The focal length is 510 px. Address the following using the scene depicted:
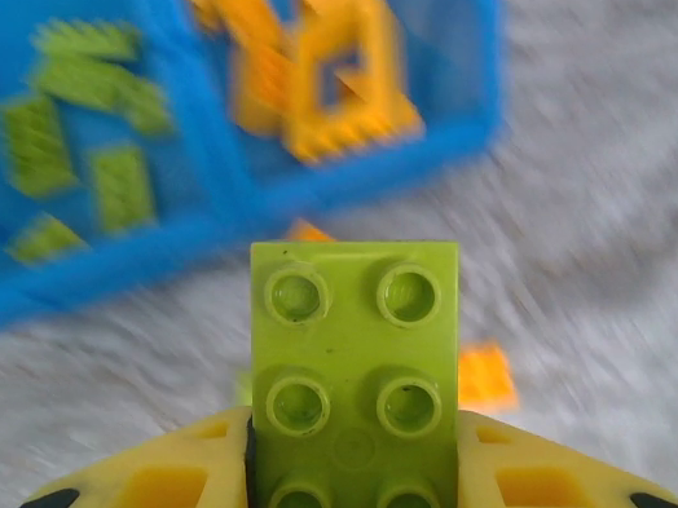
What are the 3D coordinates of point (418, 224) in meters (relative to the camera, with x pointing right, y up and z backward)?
(0.050, 0.019, -0.319)

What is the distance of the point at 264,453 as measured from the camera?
0.077 metres

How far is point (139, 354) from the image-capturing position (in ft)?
0.959

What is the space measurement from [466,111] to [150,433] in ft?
0.822

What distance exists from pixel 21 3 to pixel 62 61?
0.047 m

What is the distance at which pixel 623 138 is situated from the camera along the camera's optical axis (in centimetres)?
33.8

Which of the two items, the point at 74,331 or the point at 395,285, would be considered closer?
the point at 395,285

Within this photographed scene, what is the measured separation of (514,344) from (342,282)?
0.789 feet

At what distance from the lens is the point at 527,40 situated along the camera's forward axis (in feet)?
1.214

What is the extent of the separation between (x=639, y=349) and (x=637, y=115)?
16.5 centimetres

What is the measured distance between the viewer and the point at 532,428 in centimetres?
27.3

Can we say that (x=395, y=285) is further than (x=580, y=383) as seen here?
No

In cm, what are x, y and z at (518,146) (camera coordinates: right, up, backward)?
(12.0, 7.2, -33.7)

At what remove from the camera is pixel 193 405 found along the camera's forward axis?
282mm

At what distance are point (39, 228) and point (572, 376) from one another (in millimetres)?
318

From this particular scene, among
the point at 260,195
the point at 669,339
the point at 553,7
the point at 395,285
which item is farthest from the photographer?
the point at 553,7

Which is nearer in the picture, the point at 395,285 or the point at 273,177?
the point at 395,285

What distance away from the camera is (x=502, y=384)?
273 millimetres

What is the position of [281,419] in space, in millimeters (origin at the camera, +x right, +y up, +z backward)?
(-9, -25, -76)

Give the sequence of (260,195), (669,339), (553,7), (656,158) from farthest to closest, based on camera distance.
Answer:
(553,7) > (656,158) > (669,339) > (260,195)

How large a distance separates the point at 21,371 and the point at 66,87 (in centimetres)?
18.9

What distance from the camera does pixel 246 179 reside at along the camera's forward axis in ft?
0.820

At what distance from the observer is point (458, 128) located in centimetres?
27.6
